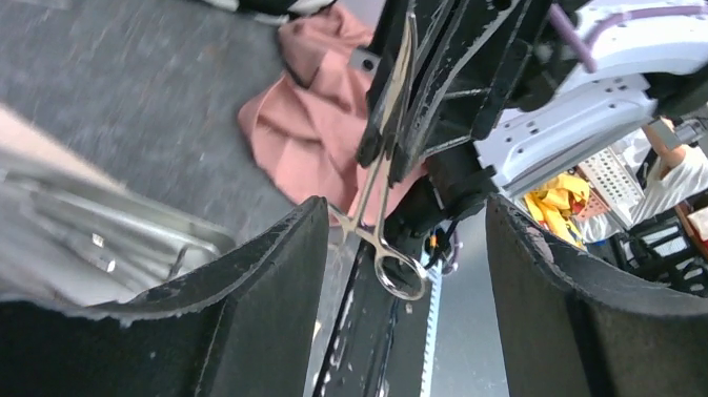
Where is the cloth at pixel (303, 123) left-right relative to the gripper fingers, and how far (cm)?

12 to the left

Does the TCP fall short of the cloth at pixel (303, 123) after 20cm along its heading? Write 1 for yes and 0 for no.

1

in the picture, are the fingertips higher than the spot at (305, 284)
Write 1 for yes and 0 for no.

1

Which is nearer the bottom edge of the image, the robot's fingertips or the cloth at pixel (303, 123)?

the robot's fingertips

